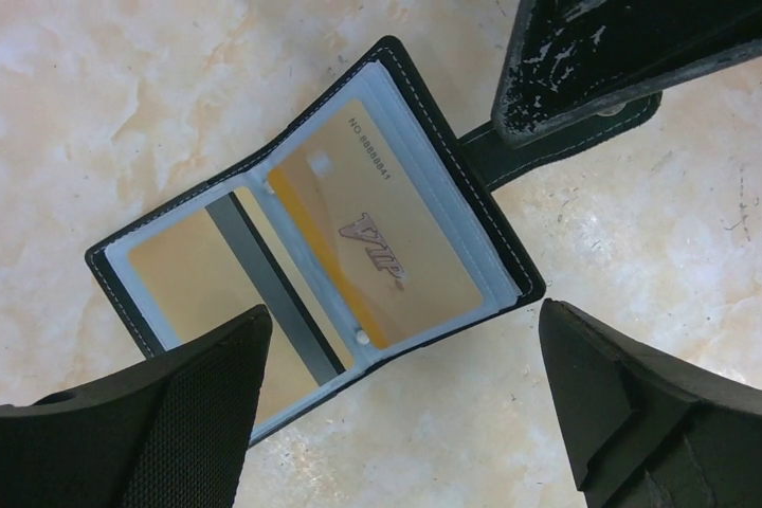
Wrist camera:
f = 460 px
Prompt: Which side of the gold card are the jaws on in the picture, left or right?
Response: right

Prompt: Imagine sliding the card holder at (x=437, y=159) to where the gold card at (x=379, y=233) is: how far left/right, up/down and forward/back does it go, by the camera's axes? Report lengths in mm. Count right and down and forward as positive.
Response: -20, 23, 16

